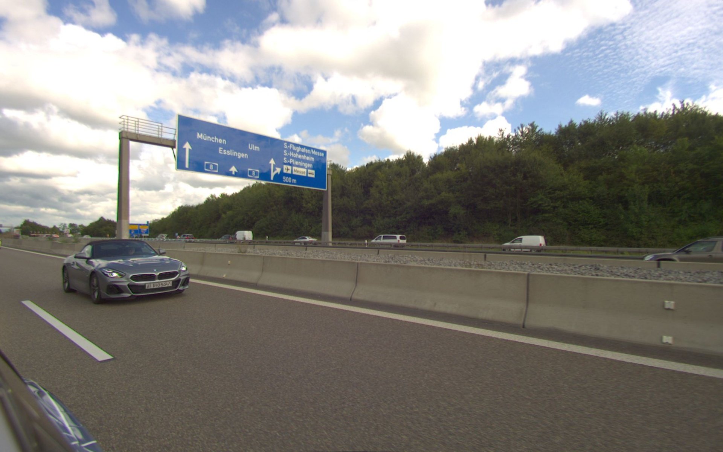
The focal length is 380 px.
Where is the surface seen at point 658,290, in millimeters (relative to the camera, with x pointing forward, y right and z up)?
(4709, 3789, -798)

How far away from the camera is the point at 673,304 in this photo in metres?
4.62

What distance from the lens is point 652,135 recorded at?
46508 mm

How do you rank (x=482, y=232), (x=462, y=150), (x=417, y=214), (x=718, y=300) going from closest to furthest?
(x=718, y=300) < (x=482, y=232) < (x=417, y=214) < (x=462, y=150)

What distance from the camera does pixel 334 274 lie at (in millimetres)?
8466

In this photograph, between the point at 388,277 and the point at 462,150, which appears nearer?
the point at 388,277

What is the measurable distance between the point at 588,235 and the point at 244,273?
42736 mm

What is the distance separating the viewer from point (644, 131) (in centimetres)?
4695

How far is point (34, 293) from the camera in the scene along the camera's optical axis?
9769mm

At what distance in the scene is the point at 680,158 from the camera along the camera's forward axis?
39.9 meters

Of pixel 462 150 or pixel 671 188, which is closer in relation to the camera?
pixel 671 188

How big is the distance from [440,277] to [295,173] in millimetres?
29921

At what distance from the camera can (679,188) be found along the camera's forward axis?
126 ft

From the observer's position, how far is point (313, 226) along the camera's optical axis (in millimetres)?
74299

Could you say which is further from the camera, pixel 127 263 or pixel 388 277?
pixel 127 263

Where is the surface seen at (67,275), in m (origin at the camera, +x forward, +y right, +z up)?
(9.54, -7.31, -1.25)

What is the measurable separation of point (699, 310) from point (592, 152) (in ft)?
172

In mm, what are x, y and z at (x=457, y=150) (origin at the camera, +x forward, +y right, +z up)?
(66582, 17986, 12818)

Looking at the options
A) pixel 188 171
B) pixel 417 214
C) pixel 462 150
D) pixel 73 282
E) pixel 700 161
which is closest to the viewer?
pixel 73 282

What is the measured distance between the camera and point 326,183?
37.8 m

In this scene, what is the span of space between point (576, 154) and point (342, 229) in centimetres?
3762

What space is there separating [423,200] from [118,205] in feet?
137

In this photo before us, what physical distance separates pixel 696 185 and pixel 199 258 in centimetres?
4790
